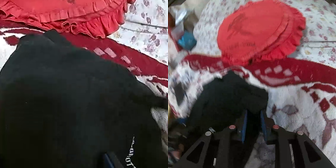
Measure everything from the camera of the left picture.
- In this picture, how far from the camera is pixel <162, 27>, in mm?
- I'd say 555 millimeters.
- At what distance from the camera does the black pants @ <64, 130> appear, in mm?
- 119 millimeters, roughly.
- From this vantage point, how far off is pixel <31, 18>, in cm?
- About 28.5 centimeters from the camera.
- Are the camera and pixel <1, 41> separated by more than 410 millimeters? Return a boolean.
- False
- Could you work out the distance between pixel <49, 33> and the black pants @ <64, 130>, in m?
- I get 0.145 meters.
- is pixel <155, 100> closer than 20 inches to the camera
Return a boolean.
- True
